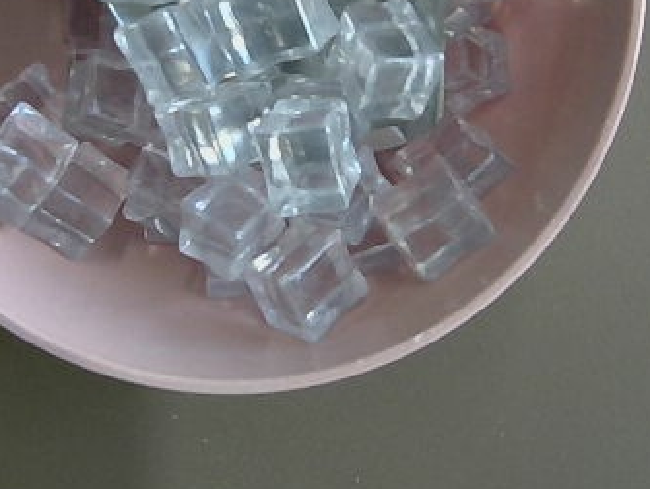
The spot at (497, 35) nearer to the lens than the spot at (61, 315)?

No.

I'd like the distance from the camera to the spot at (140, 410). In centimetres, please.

32.7

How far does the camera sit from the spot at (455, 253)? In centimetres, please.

24.5

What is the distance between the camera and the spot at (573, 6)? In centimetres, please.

24.2

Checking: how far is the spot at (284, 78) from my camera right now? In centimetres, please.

22.7

